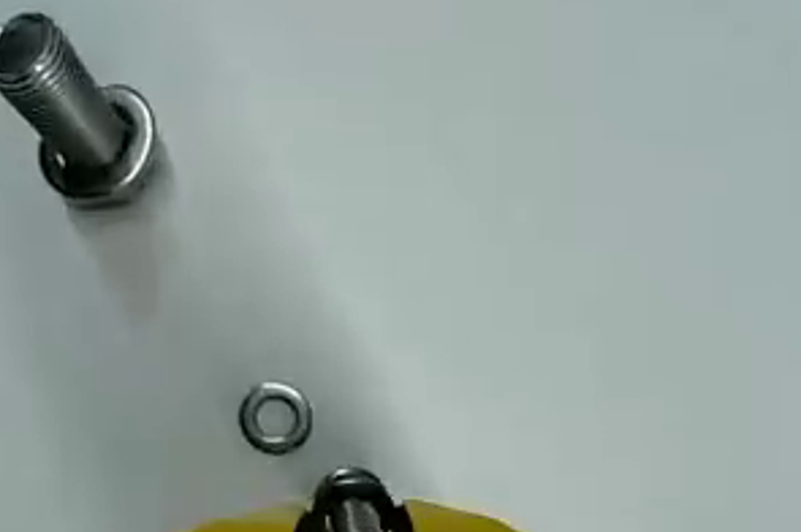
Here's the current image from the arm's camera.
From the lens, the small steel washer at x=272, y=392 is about 15.2 cm away.
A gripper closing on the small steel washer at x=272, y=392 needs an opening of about 1.9 cm.
